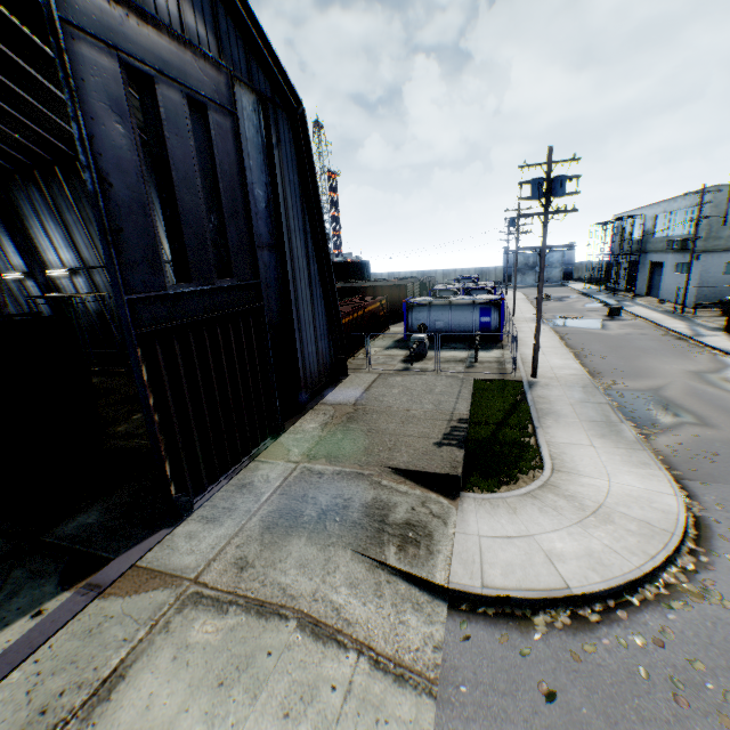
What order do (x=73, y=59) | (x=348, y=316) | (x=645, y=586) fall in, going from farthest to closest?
(x=348, y=316) > (x=645, y=586) > (x=73, y=59)

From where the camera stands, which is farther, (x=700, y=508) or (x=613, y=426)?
(x=613, y=426)

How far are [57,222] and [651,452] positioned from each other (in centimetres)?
2775

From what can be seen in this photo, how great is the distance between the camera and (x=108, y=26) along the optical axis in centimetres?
662

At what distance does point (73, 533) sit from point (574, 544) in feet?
35.9

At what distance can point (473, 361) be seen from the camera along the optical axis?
2111cm

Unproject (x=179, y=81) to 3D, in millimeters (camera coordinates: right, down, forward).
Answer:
(-4098, -6267, 8070)

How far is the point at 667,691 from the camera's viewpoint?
5.20 metres

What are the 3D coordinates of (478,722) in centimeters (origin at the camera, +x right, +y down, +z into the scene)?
(155, 489, 500)

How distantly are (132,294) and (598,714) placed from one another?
33.4ft

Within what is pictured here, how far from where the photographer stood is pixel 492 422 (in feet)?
44.0

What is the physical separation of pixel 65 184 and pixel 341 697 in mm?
23040

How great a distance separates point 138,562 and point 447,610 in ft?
19.8

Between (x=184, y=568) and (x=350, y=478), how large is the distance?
163 inches

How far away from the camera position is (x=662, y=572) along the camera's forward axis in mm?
7039

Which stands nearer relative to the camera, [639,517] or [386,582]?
[386,582]

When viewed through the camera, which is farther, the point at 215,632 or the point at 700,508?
the point at 700,508

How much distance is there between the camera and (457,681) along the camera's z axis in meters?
5.49

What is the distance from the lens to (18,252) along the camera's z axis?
20.7 metres

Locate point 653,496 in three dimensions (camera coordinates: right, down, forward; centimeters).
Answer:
(702, 321, 890)

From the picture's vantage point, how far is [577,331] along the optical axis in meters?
27.7

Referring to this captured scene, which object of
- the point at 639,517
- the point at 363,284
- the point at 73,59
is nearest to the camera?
the point at 73,59

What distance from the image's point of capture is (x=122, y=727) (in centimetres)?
461
